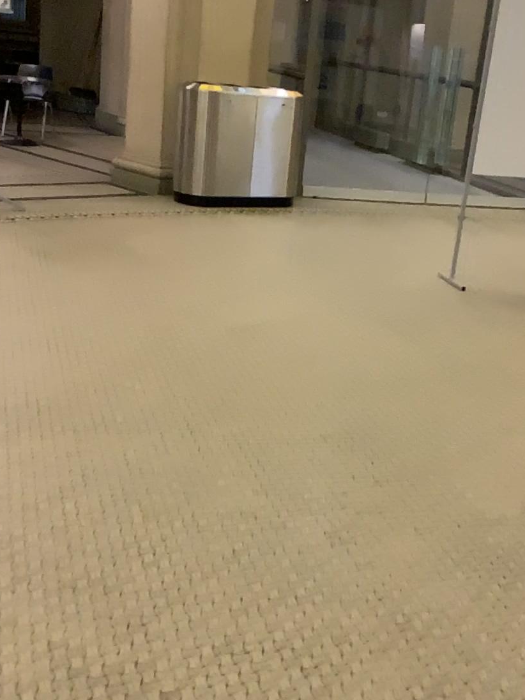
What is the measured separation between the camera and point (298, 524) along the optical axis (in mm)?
3227

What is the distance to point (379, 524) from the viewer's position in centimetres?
328

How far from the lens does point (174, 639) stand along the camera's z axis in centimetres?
257

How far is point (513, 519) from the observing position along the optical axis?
340 cm

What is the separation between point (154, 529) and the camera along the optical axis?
3113 millimetres

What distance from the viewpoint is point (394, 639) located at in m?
2.65

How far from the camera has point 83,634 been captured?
2.54m
